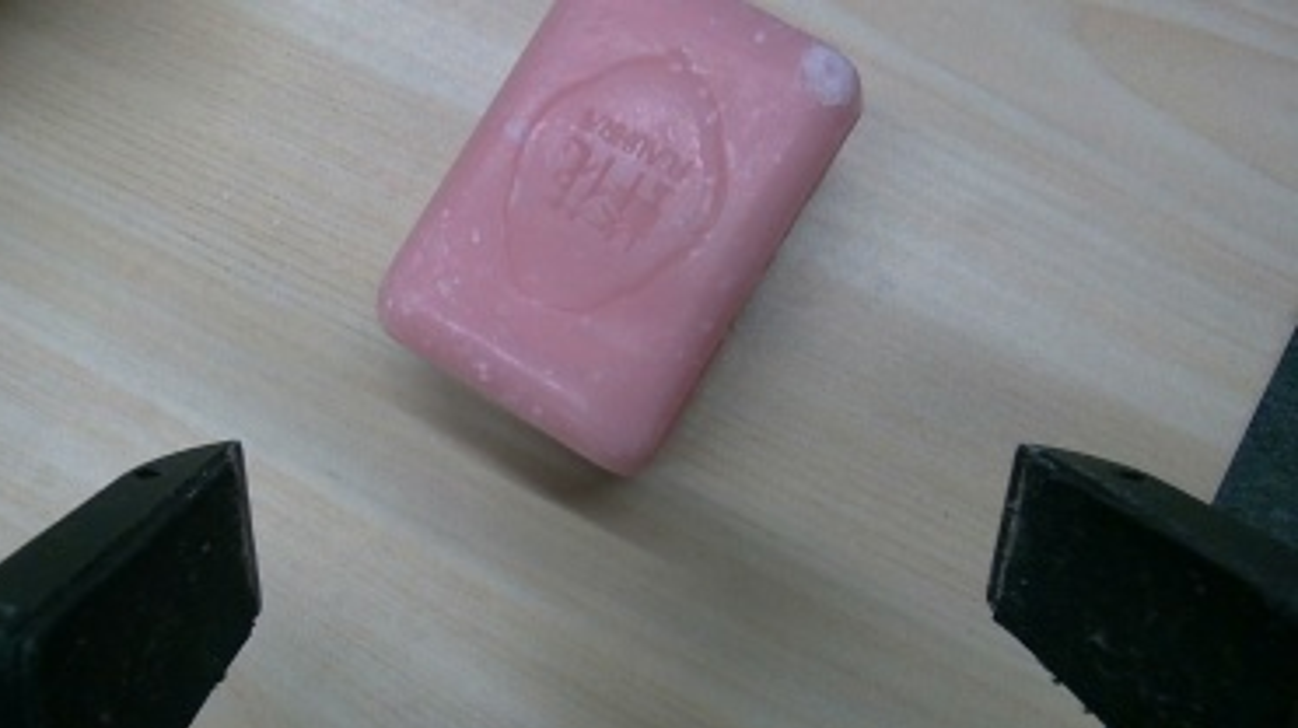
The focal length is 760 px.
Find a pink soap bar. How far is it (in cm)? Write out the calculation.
Pixel: (589, 250)
Edges: (486, 117), (758, 282)
Apparent span = √((758 − 486)² + (282 − 117)²) = 318 px
Real span ≈ 5.1 cm
Depth = focal length × real span / apparent span = 760 × 5.1 / 318 = 12.2 cm
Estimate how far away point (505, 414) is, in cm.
14.8
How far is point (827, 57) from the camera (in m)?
0.117
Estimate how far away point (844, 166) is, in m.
0.144
